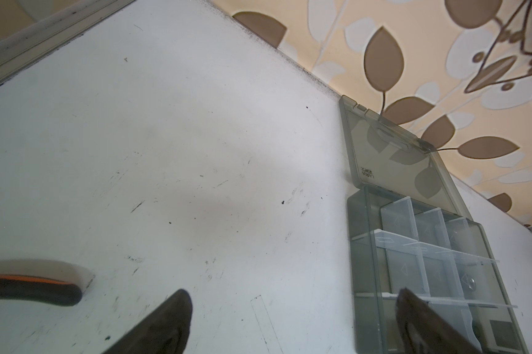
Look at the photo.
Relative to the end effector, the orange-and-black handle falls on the left.
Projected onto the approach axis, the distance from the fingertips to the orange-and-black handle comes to 1.3 inches.
